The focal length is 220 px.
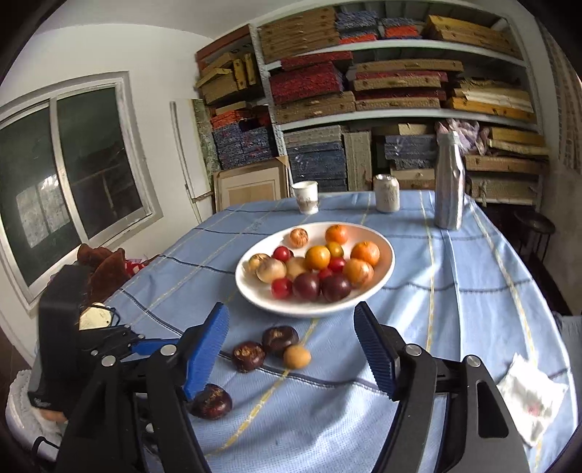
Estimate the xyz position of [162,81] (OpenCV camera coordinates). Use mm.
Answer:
(-990, -1265, 1130)

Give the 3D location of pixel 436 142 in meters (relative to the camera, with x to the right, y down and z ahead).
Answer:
(0.868, -0.636, 1.035)

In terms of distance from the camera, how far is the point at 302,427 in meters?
0.152

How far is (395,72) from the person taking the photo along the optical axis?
3.029ft

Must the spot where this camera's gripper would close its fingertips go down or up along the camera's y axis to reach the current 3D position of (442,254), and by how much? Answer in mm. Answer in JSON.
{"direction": "up", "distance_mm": 24}

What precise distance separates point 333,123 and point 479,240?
49.22 inches

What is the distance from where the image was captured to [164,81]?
1144 mm

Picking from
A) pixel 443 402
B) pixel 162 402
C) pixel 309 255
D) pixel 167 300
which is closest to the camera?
pixel 162 402

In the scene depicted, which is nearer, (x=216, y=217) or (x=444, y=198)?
(x=444, y=198)

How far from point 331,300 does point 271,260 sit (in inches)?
4.30

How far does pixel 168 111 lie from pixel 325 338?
5.873 ft

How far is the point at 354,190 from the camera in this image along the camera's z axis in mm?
1437

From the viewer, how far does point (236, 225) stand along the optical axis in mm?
671

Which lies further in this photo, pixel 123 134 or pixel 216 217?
pixel 123 134

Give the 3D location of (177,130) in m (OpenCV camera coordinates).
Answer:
(-0.860, -0.883, 1.349)

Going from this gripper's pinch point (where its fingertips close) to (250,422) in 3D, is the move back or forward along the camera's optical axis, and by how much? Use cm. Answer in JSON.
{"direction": "forward", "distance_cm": 3.7}

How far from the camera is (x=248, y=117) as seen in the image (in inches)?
63.59

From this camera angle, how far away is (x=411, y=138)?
3.608ft

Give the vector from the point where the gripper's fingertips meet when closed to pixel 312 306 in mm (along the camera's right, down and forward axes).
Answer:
(25, 42, 166)

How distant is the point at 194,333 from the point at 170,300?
1.181 feet

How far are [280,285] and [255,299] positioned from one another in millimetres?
41

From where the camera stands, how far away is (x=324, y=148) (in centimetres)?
135.6

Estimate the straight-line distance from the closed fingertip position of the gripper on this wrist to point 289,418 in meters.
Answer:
0.130

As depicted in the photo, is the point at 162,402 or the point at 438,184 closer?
the point at 162,402

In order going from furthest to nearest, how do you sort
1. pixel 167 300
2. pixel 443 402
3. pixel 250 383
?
1. pixel 167 300
2. pixel 250 383
3. pixel 443 402

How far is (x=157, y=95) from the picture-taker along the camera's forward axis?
1.133 metres

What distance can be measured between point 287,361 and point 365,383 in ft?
0.277
